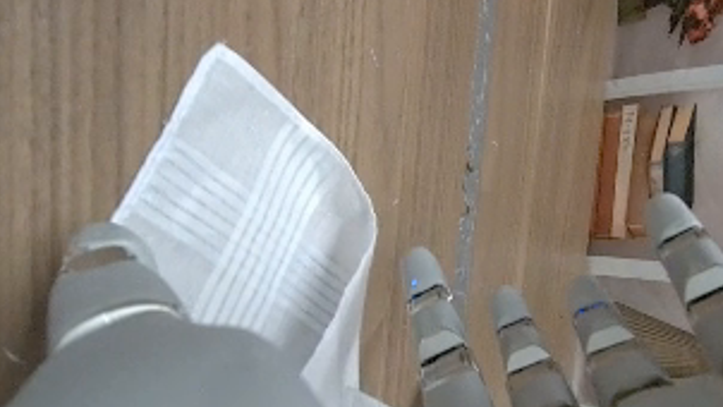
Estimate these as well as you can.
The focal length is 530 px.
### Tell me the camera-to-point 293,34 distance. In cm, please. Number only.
22.6

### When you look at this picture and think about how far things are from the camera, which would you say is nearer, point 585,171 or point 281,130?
point 281,130

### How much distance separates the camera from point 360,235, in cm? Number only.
24.9

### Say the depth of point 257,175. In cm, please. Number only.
21.5

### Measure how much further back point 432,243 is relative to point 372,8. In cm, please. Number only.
4.8

